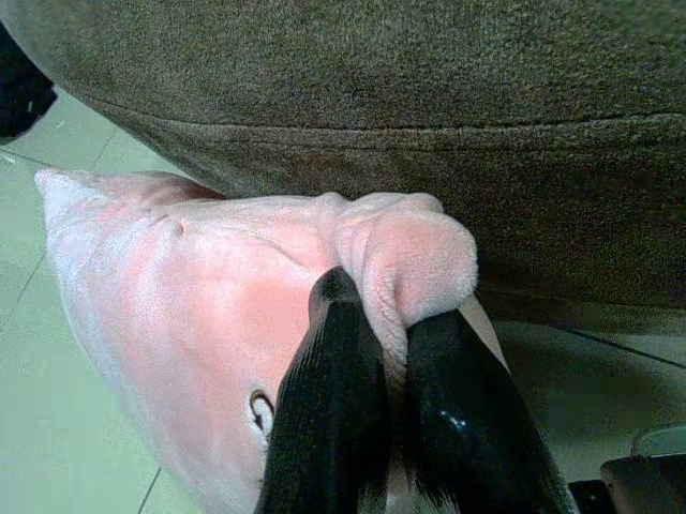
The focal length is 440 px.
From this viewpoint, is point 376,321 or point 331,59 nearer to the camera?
point 376,321

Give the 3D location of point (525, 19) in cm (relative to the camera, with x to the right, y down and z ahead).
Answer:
(3.8, -4.9, 9.0)

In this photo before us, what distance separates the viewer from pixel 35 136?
1.09m

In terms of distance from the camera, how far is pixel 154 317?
0.16 meters

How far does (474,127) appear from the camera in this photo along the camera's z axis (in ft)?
0.37

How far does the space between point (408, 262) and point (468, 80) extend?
0.06 meters

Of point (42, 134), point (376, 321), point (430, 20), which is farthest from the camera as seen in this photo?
point (42, 134)

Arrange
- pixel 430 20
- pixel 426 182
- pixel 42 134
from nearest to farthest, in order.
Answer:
pixel 430 20, pixel 426 182, pixel 42 134

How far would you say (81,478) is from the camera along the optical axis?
1.839ft

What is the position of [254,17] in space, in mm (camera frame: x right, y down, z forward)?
(-26, -69, 124)

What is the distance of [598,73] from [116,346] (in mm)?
203

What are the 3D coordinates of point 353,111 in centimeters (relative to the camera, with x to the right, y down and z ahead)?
(0.3, -4.2, 12.9)

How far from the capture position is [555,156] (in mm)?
110

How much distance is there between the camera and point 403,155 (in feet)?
0.44

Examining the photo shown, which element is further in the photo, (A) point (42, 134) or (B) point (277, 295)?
(A) point (42, 134)

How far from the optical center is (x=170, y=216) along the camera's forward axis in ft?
0.61

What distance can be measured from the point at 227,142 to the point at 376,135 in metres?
0.07

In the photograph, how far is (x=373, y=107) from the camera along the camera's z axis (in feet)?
0.40

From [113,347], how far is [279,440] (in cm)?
17.1

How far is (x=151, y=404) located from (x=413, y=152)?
0.15m

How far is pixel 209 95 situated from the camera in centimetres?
16.2

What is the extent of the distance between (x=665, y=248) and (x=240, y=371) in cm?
14.4
